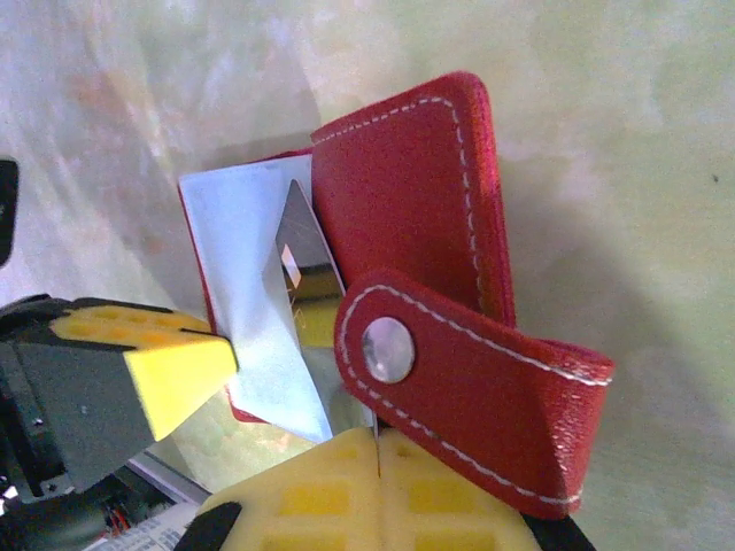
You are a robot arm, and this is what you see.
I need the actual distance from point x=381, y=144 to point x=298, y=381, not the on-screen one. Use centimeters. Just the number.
9.0
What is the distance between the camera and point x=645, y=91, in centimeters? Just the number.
8.2
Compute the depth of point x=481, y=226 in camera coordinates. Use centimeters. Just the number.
7.6
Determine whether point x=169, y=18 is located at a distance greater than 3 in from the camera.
yep
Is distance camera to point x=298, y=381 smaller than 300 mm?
yep
